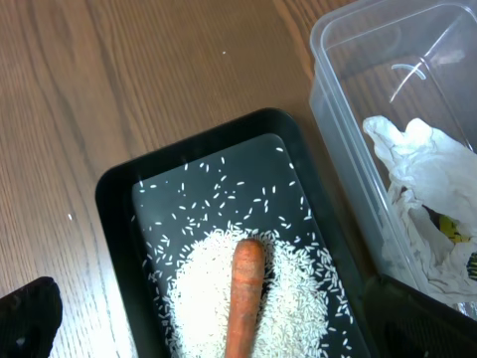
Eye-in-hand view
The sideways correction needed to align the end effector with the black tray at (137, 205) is 7.0 cm left.
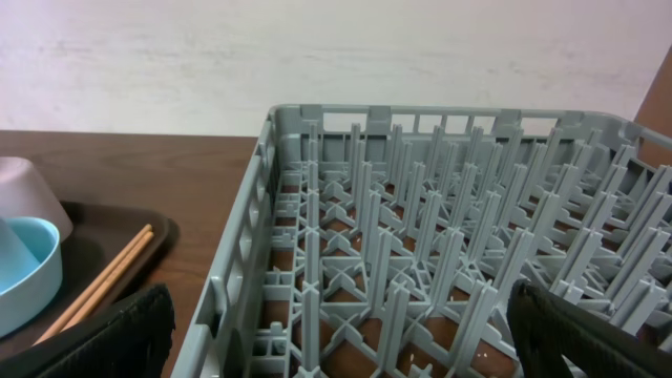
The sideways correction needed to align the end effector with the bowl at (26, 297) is 23.2 cm left.
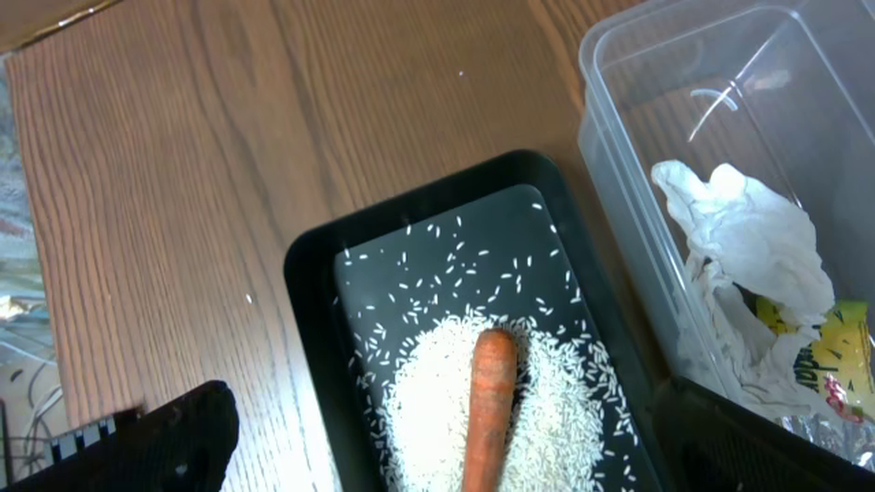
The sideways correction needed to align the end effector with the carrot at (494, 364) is 3.2 cm right.
